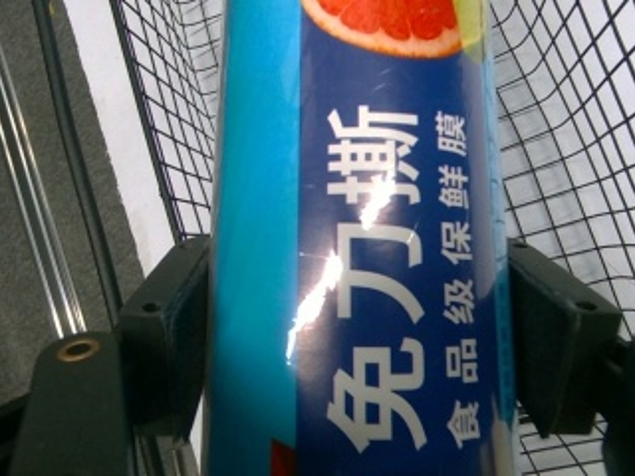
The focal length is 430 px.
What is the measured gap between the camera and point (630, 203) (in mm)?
177

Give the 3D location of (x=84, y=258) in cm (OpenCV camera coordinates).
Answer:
(-50.1, 4.5, 90.1)

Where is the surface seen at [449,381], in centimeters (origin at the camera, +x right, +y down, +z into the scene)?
(1.9, 2.1, 6.3)

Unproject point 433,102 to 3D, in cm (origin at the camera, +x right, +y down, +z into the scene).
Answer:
(1.8, -2.2, 6.9)

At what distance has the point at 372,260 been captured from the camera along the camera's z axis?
2.48 inches

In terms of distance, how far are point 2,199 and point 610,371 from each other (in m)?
1.181

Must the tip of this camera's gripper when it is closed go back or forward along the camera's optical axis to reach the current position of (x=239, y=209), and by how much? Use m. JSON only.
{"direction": "back", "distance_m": 0.043}

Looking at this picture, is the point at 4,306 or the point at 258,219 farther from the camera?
the point at 4,306

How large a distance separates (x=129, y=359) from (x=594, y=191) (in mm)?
186

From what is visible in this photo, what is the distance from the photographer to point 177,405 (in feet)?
0.238

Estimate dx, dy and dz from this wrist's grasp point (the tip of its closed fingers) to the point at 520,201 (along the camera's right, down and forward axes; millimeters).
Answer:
(80, -22, 73)

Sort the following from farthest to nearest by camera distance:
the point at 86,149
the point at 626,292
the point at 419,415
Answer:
the point at 86,149 > the point at 626,292 > the point at 419,415

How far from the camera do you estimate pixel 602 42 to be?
0.592ft

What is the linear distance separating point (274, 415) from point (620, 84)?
0.640 feet

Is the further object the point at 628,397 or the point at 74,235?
the point at 74,235

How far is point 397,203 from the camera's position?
65 millimetres

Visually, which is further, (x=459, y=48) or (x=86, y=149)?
(x=86, y=149)

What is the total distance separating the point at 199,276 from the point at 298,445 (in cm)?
3.6

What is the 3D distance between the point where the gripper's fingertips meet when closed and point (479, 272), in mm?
48

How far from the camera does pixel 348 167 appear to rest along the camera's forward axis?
6.5 centimetres

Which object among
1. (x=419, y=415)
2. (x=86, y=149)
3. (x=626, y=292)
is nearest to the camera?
(x=419, y=415)

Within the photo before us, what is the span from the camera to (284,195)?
0.218ft

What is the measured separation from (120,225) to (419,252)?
0.922m

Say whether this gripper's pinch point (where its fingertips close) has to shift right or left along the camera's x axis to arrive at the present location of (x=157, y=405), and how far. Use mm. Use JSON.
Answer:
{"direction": "left", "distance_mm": 33}

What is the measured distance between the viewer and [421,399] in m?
0.061

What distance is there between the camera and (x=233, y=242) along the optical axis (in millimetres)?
70
